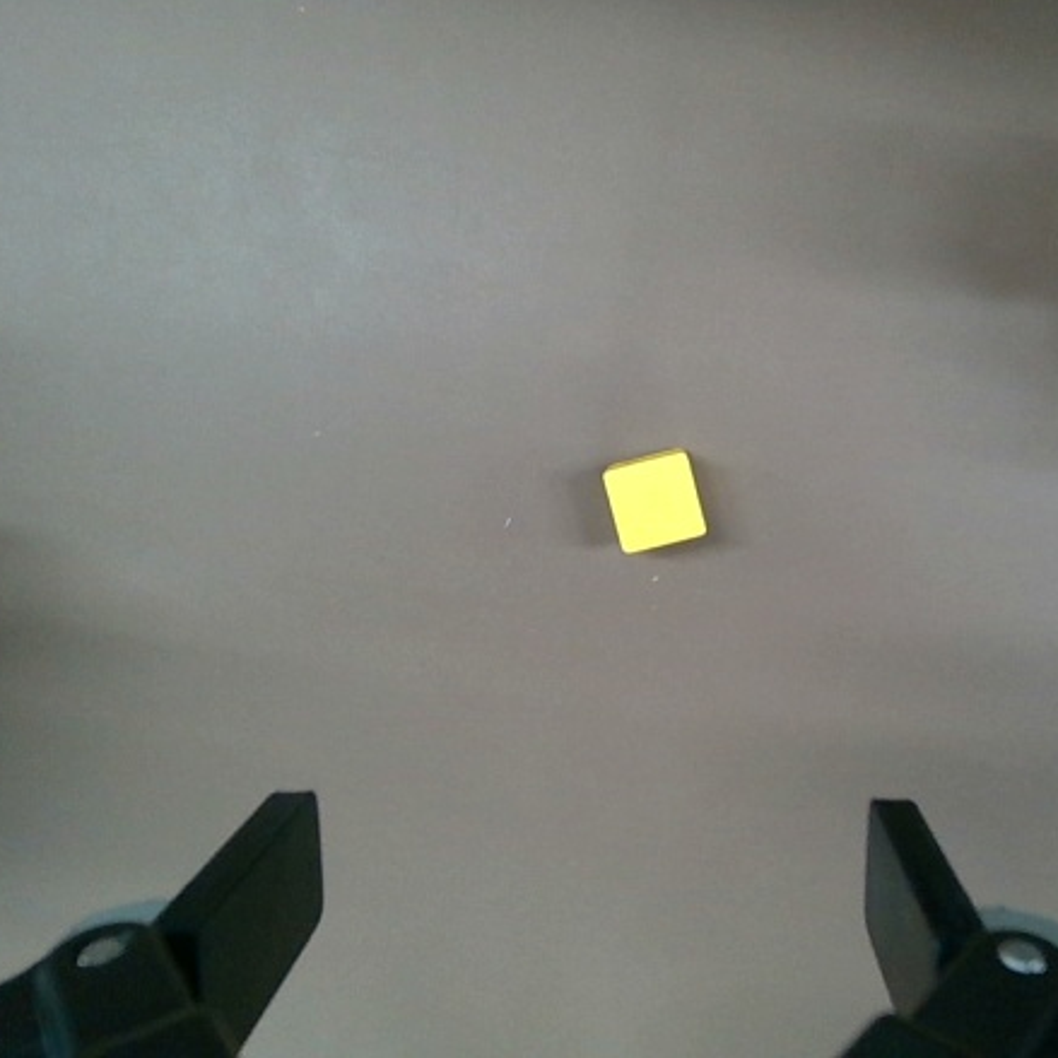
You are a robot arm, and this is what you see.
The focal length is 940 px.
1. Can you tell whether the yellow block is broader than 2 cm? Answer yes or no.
yes
